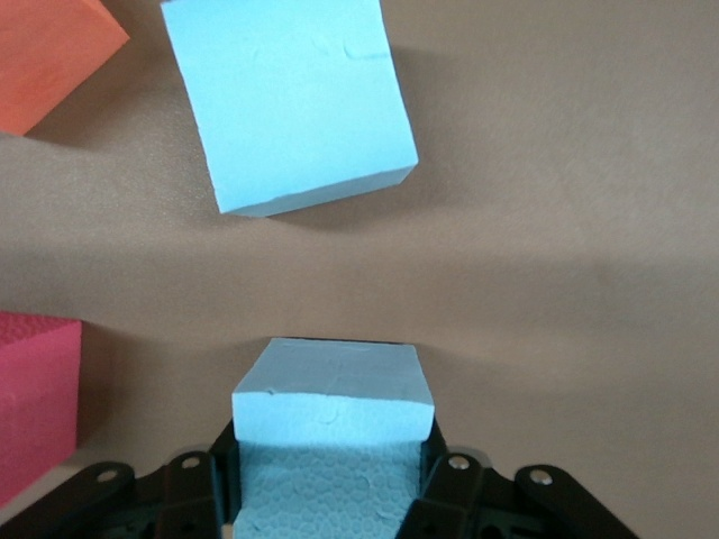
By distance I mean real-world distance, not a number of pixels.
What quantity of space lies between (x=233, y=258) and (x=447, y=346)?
0.100m

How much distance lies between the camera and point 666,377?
0.193m

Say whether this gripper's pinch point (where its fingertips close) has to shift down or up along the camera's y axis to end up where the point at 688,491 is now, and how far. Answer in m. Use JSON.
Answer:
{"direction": "down", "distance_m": 0.037}

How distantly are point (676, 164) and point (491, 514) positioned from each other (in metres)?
0.166

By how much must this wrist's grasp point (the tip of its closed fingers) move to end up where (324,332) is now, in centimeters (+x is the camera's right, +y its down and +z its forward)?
(-0.7, -3.7, 2.6)

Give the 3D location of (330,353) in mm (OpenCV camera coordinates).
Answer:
(-12, 30, 168)

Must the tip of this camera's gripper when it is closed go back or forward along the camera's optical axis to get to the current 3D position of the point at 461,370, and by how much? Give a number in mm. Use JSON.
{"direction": "forward", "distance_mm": 28}

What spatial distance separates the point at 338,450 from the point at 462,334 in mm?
85

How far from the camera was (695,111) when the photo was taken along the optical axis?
0.180 meters

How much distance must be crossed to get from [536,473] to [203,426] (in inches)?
5.70

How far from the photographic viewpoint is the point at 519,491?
10.6 cm

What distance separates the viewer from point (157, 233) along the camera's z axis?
18.5cm

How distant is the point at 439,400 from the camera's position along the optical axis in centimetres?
19.3

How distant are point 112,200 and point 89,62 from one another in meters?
0.055

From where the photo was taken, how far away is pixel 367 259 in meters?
0.187

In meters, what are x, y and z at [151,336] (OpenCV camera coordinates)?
(-0.093, 0.027, 0.190)

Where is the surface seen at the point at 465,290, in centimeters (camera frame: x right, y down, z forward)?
(4.4, 0.7, 18.8)

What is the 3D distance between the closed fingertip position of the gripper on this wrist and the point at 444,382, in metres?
0.056

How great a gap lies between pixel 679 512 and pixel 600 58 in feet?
0.671

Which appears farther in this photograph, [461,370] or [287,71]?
[461,370]

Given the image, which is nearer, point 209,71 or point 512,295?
point 209,71

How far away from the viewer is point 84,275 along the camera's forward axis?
18.7cm

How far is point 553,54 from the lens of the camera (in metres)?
0.178

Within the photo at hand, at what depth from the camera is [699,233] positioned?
186 mm

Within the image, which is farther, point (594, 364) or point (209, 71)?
point (594, 364)
